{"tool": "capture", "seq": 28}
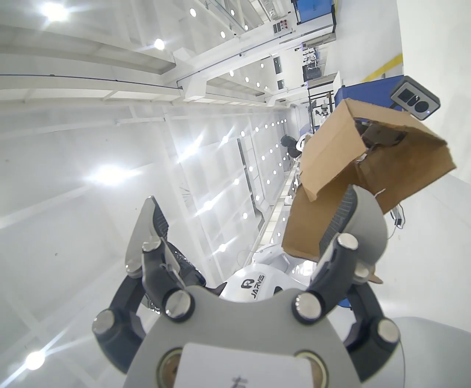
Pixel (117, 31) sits 3.09 m from the camera.
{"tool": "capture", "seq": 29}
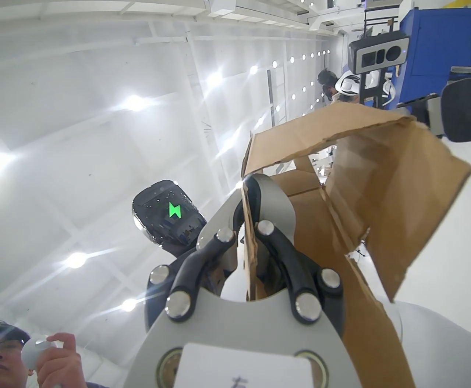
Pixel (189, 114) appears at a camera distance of 4.06 m.
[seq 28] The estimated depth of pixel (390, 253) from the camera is 2.37 m.
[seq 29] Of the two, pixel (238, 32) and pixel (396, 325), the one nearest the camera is pixel (396, 325).
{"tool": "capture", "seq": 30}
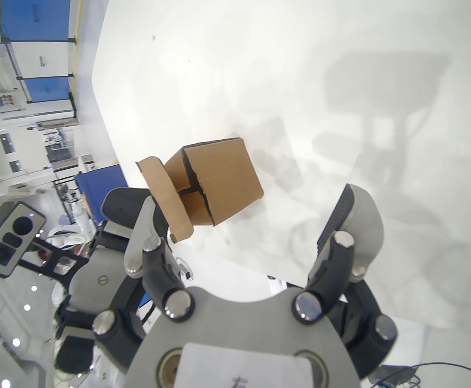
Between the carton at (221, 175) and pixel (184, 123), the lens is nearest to the carton at (221, 175).
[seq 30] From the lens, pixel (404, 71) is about 0.11 m away.
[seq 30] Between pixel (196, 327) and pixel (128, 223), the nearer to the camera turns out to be pixel (196, 327).
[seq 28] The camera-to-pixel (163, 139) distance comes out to 4.30 m.
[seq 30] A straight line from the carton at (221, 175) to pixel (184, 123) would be 0.17 m long.
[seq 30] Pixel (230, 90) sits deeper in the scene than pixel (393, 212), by 0.07 m.
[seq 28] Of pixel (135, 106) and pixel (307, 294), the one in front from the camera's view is pixel (307, 294).
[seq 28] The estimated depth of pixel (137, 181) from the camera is 3.75 m.
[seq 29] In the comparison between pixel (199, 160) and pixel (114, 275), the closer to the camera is pixel (114, 275).
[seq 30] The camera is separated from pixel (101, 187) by 1.12 m.
